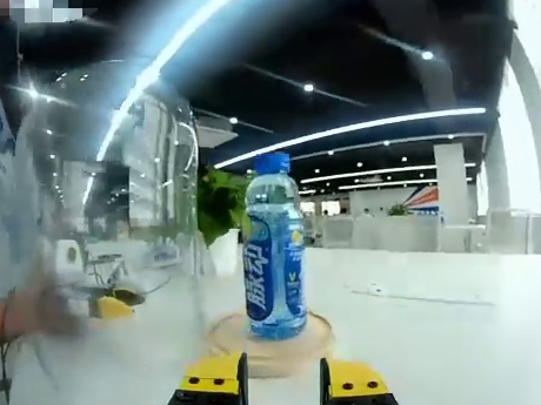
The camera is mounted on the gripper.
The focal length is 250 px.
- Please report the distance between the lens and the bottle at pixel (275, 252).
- 0.8 feet.
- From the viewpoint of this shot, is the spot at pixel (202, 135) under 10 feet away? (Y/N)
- N.
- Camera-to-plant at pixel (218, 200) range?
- 2.2 feet.
